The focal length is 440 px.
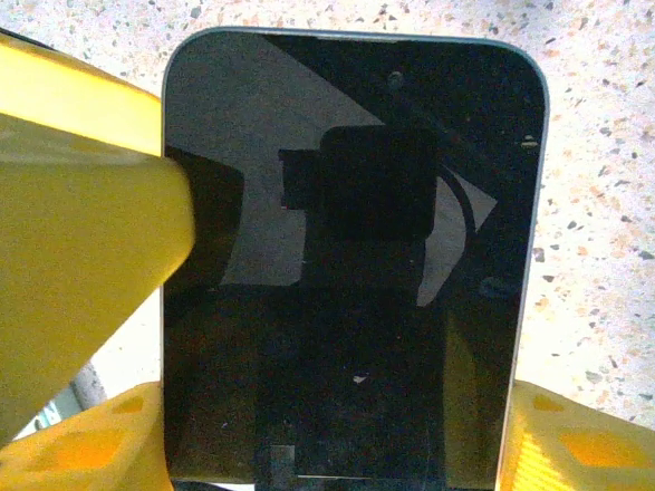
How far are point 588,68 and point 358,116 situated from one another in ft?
0.305

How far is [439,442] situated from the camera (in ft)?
0.277

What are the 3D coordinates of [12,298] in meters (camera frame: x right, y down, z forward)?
(-0.030, 0.005, 0.042)

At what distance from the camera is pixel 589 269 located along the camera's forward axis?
5.08 inches

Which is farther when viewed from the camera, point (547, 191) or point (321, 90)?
point (547, 191)

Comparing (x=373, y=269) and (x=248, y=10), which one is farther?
(x=248, y=10)

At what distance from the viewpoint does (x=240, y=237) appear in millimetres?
80

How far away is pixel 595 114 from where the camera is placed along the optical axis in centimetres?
12.6

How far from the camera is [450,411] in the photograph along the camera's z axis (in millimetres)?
83

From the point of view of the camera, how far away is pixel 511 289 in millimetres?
81

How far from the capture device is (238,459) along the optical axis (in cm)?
8.7

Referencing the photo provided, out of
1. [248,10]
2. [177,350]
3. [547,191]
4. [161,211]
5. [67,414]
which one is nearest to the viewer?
[161,211]

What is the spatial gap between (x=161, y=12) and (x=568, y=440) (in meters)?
0.196

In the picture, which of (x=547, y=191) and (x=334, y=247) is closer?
(x=334, y=247)

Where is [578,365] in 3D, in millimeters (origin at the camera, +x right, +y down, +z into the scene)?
(77, 37, 131)

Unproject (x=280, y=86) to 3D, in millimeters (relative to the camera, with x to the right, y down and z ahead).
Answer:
(-8, -27, 74)

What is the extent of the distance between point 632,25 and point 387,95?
0.319 ft

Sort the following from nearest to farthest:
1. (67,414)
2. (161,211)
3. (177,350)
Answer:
(161,211)
(177,350)
(67,414)

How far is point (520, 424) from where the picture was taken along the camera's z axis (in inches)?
3.03

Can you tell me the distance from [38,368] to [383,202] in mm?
55

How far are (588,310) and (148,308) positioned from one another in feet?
0.548

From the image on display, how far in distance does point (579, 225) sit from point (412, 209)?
80mm

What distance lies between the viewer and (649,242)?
12.3cm
